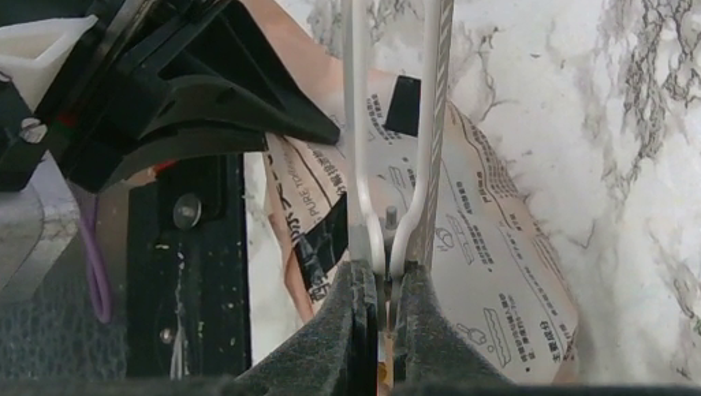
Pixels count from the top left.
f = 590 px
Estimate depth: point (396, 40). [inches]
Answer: 17.0 inches
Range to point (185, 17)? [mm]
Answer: 217 millimeters
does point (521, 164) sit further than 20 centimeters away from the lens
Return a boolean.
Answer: true
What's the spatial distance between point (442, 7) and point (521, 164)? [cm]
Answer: 23.8 centimeters
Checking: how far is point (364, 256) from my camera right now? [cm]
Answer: 14.2 centimeters
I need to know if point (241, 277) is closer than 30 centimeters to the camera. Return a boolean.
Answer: false
